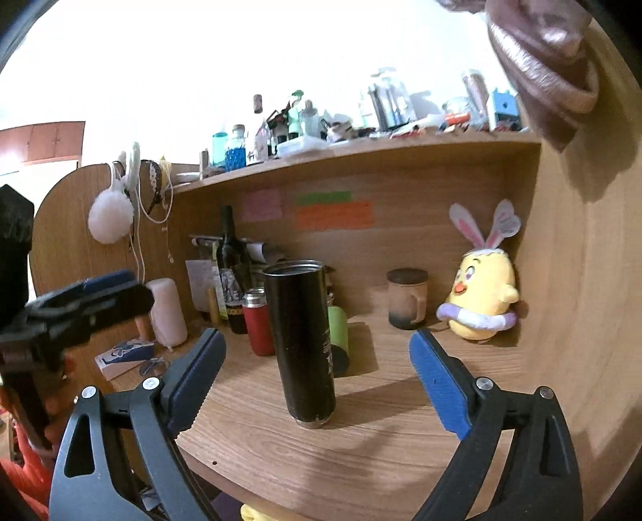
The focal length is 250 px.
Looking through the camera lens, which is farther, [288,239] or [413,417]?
[288,239]

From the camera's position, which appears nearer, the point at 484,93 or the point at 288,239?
the point at 484,93

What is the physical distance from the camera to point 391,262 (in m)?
0.57

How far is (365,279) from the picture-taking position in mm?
604

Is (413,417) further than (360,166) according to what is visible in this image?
No

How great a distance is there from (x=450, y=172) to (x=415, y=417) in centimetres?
47.6

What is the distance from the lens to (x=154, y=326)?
0.45 metres

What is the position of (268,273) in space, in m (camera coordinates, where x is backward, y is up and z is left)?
(-0.234, -0.008, 0.046)

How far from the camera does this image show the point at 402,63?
0.43m

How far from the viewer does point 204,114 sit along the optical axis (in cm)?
68.7

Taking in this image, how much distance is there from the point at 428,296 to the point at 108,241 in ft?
2.41

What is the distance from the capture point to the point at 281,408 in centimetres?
31.2

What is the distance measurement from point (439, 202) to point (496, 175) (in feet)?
0.51

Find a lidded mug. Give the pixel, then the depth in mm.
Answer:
(407,298), 473 mm

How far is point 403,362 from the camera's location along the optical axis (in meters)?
0.39

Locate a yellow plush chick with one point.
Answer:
(479, 295)

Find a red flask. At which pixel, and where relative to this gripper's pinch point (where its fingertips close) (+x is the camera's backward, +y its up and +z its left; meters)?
[256,320], offset (-0.307, -0.064, 0.112)

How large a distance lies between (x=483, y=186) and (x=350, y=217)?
1.067 feet

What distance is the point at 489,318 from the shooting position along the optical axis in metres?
0.33

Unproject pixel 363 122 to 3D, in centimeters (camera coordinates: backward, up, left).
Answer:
(-47.5, 31.8, -10.4)
